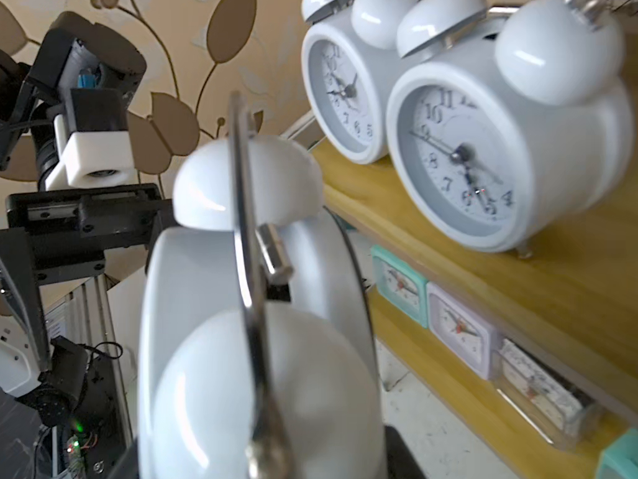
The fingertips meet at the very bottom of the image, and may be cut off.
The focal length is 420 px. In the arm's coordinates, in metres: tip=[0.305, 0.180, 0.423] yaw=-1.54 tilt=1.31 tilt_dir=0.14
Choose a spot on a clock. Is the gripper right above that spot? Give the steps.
Clock: at (399, 282)
Spot straight below the gripper: (260, 460)
Offset right in the image ≈ 0.045 m
Offset up in the image ≈ 0.199 m
Image right, in the arm's axes = (cos(yaw), sin(yaw)) = (cos(-1.54), sin(-1.54)) = (0.031, -1.000)
Image up, in the arm's axes = (-sin(yaw), cos(yaw)) = (1.000, 0.031)
Move = offset right × image right + offset up × image up = 0.045 × (0.031, -1.000) + 0.199 × (1.000, 0.031) = (0.200, -0.039) m
New position = tip + move = (0.305, 0.180) + (0.200, -0.039) = (0.505, 0.141) m
Length of the move = √(0.200² + (-0.039)²) = 0.204 m
Lined up (within 0.02 m)? 0.204 ≥ 0.02, so no
